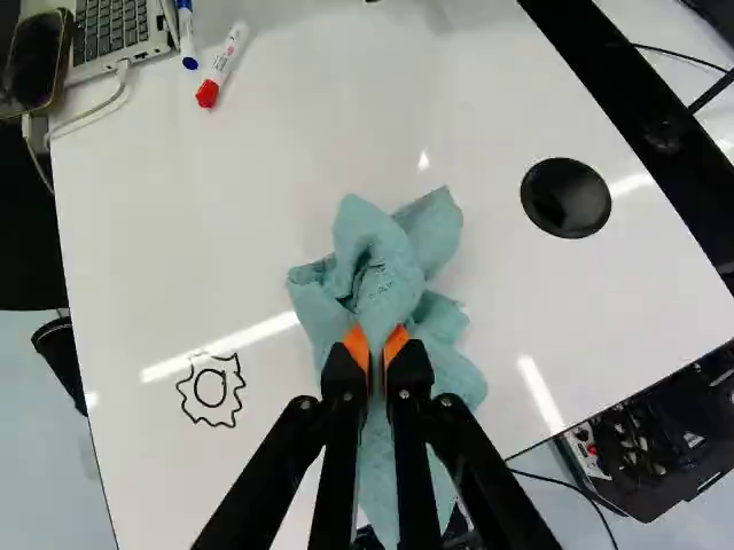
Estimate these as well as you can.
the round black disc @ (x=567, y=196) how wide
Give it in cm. It's about 9.1 cm across.
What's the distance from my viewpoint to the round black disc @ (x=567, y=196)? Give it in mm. The depth is 274 mm.
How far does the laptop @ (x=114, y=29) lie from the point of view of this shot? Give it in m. That's 0.332 m.
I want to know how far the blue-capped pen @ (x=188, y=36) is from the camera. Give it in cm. Somewhere near 32.3 cm.
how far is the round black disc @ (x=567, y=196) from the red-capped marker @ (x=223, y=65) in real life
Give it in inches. 16.0 in or so.
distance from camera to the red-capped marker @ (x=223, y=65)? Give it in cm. Roughly 31.1 cm.
